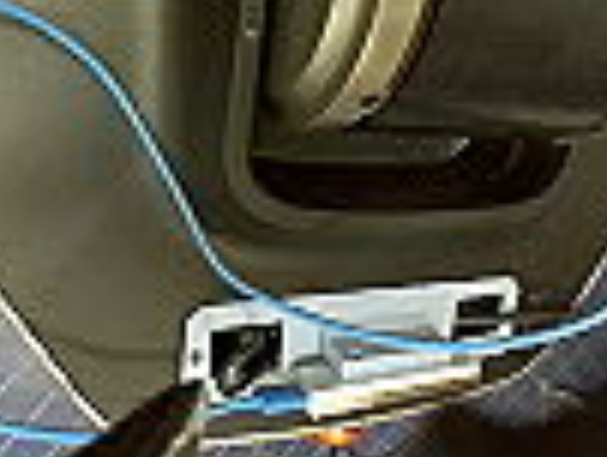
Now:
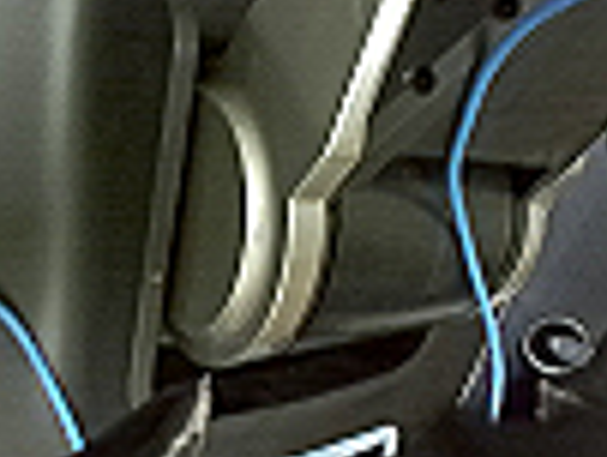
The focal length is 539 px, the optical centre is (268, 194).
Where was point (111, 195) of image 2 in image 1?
out of view
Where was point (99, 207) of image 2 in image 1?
out of view
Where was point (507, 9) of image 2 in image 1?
out of view
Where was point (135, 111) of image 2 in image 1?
out of view
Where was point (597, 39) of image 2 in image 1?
out of view
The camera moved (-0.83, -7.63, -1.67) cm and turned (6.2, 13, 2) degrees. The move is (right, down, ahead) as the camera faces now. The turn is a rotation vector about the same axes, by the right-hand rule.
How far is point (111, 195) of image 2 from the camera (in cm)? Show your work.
Same point in image 1: out of view, so can't triangulate
Depth by eye ≈ 22.4 cm
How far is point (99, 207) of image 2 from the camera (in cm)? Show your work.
Same point in image 1: out of view, so can't triangulate
Depth by eye ≈ 22.7 cm
